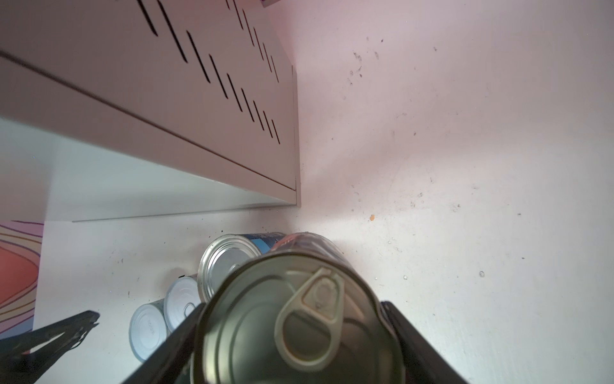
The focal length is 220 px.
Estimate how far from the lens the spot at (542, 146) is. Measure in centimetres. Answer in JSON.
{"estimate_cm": 23.7}
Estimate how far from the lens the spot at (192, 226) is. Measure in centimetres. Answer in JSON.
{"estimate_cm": 38.7}
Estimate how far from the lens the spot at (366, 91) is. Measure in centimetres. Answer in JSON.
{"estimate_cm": 31.3}
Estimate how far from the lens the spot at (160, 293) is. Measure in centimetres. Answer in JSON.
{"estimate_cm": 39.2}
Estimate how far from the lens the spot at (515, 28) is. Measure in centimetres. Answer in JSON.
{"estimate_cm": 26.1}
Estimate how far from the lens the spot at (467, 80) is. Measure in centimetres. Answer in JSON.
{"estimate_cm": 27.1}
